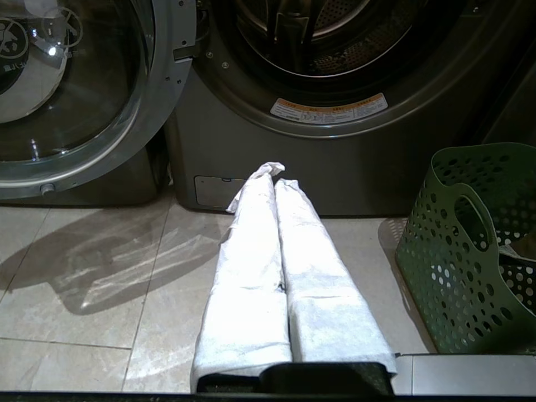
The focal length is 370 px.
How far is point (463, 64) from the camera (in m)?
0.672
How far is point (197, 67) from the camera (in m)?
0.680
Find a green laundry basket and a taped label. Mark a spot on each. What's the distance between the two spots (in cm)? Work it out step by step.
Green laundry basket: at (498, 309), depth ≈ 55.3 cm
Taped label: at (310, 115), depth ≈ 77.5 cm
Gap in the image plane ≈ 42.9 cm
Depth gap = 77.5 − 55.3 = 22.2 cm
Total distance = √(gap in the image plane² + depth gap²) = √(42.9² + 22.2²) = 48.3 cm
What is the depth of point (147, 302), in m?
0.843
